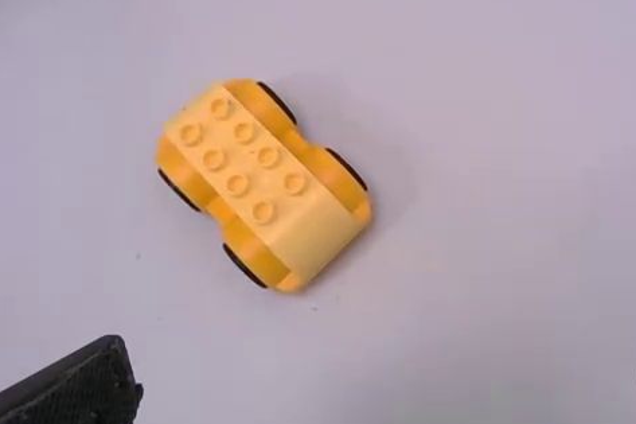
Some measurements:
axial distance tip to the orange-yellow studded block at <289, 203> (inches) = 4.2
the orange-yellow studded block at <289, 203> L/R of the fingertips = left
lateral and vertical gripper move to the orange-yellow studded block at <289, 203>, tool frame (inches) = left by 1.5, then down by 1.1
